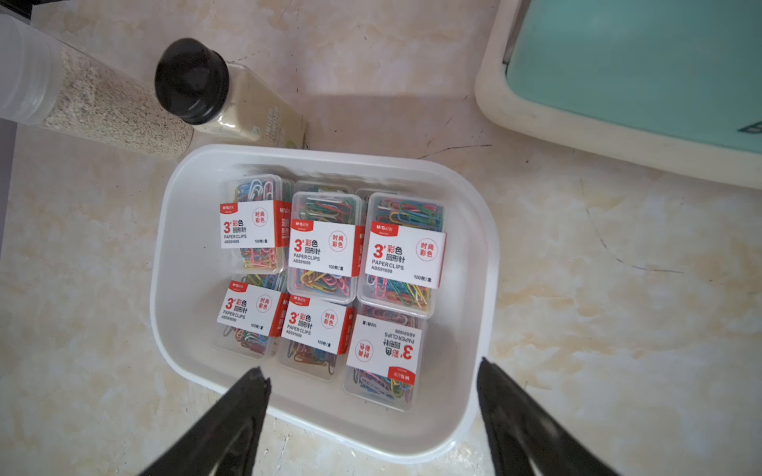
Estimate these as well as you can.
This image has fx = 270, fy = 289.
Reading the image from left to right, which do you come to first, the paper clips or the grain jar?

the grain jar

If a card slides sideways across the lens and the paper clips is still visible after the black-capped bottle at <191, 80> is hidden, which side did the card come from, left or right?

left

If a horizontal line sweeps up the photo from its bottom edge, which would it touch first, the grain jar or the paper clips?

the paper clips

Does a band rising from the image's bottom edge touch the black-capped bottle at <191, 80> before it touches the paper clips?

no

